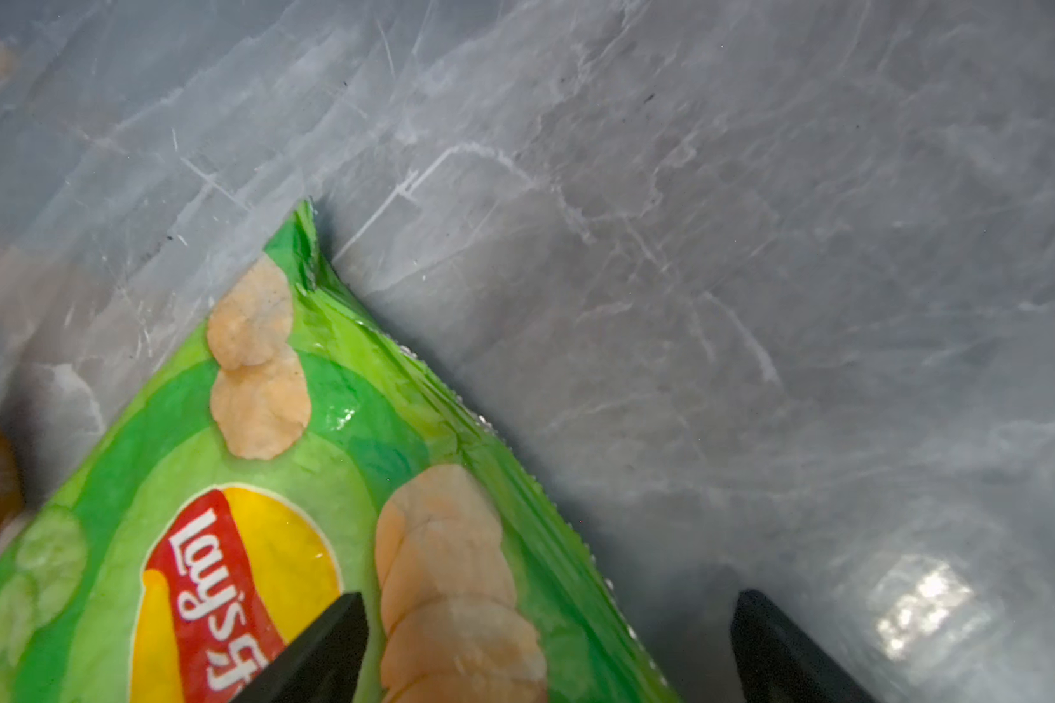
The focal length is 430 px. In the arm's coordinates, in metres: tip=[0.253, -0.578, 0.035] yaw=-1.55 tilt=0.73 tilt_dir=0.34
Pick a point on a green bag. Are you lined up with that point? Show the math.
Green bag: pixel (190, 549)
Where the gripper would land, going straight down: (546, 621)
Error right in the image: about -0.116 m
Error up in the image: about 0.009 m
Image right, in the arm's axes = (cos(yaw), sin(yaw)) = (cos(-1.55), sin(-1.55)) = (0.021, -1.000)
Image up, in the arm's axes = (-sin(yaw), cos(yaw)) = (1.000, 0.021)
Move = error right * image right + error up * image up = -0.116 * (0.021, -1.000) + 0.009 * (1.000, 0.021) = (0.007, 0.116) m
Target = tip + move = (0.253, -0.578) + (0.007, 0.116) = (0.260, -0.462) m
Distance to move = sqrt(0.007^2 + 0.116^2) = 0.116 m
Lined up (within 0.02 m)? 0.116 >= 0.02, so no
